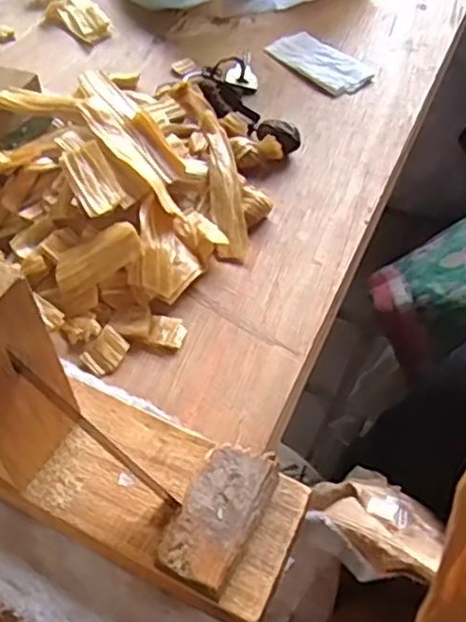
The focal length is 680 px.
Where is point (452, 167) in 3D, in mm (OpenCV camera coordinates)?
(338, -224, 1077)

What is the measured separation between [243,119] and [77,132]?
0.126 m

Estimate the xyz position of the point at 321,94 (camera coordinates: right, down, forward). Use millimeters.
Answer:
(65, -160, 500)

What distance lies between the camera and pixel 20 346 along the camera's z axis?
24.0 centimetres

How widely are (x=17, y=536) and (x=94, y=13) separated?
1.428ft

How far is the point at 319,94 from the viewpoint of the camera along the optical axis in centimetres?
49.9

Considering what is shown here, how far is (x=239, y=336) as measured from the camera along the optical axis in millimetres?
364

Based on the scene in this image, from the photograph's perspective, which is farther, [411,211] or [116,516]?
[411,211]

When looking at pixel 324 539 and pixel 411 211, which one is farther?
pixel 411 211

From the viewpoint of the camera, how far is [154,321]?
363 millimetres

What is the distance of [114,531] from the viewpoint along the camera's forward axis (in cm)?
27.7

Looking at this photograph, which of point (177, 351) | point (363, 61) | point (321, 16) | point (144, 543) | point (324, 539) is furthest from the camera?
point (321, 16)

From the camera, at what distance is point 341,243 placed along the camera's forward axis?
0.406 m

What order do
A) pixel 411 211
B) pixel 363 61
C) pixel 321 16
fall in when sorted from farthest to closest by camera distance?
1. pixel 411 211
2. pixel 321 16
3. pixel 363 61

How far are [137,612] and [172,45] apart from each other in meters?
0.428

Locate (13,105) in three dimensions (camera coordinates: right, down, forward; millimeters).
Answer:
(-145, -136, 432)

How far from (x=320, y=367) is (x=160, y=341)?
0.626 meters

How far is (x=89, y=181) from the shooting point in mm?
374

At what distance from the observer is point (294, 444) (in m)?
0.866

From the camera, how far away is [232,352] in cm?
35.9

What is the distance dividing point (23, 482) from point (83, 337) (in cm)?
9.1

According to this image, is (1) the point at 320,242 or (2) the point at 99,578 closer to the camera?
(2) the point at 99,578

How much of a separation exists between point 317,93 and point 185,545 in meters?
0.353
